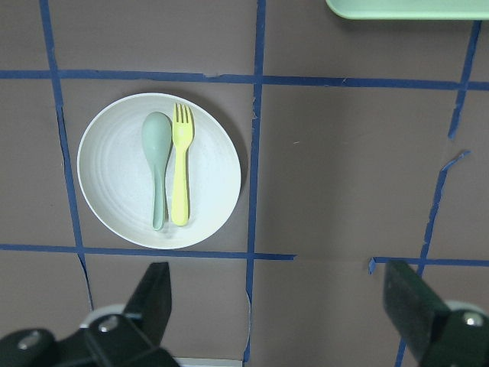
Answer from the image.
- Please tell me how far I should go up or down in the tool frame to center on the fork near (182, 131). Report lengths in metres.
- 0.042 m up
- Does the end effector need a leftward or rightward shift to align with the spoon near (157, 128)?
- Left
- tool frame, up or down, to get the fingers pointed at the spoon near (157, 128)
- Up
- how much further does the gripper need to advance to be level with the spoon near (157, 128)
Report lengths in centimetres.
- 27.1 cm
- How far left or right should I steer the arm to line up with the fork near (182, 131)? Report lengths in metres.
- 0.098 m to the left
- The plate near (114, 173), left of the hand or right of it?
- Left
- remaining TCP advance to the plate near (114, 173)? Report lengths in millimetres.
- 291 mm
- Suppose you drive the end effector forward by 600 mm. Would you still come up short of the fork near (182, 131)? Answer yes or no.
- No
